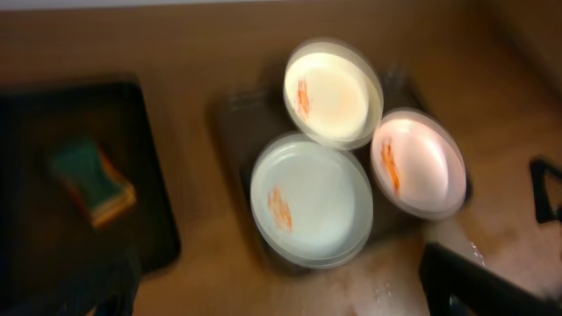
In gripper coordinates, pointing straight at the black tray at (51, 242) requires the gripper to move down.
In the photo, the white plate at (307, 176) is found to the right of the gripper.
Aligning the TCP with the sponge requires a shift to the left.
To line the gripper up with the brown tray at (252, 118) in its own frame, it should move 49 millimeters left and 76 millimeters down.
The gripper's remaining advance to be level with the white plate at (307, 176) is 317 millimeters.
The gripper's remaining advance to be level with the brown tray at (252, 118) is 380 millimeters.
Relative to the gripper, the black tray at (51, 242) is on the left.
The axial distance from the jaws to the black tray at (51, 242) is 178 millimeters.
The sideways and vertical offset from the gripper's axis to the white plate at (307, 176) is 40 millimeters right and 149 millimeters down.
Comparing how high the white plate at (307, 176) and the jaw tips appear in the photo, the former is higher.
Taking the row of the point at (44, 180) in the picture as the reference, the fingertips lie below it.
